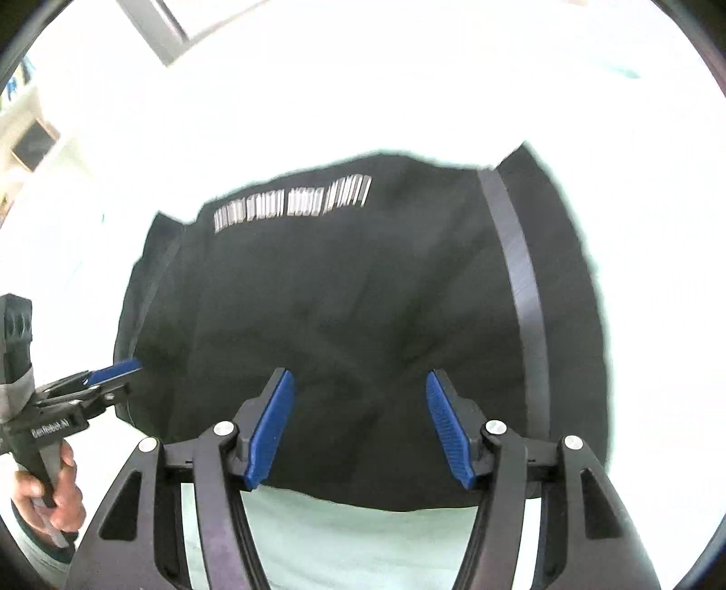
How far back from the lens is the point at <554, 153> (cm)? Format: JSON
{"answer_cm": 24.0}

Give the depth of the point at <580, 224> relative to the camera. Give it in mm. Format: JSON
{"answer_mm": 210}

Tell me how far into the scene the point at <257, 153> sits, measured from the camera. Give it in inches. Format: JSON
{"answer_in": 15.2}

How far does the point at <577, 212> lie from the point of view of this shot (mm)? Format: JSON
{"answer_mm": 214}

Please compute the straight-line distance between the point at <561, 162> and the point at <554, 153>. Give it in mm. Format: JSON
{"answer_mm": 16}

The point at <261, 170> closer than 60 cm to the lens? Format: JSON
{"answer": true}

